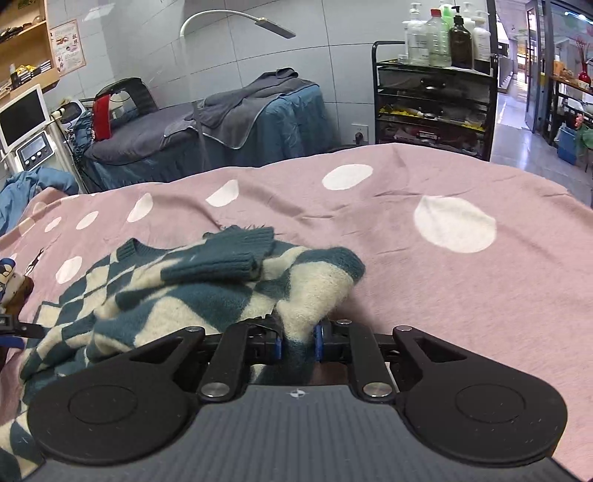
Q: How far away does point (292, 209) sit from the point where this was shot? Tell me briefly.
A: Roughly 31.9 cm from the viewpoint.
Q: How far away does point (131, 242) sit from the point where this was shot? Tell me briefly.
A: Roughly 35.0 cm from the viewpoint.
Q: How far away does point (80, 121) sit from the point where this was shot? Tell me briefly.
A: Roughly 137.6 cm from the viewpoint.
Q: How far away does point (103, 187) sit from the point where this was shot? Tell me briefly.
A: Roughly 139.1 cm from the viewpoint.
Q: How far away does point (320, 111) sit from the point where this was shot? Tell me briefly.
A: Roughly 106.6 cm from the viewpoint.
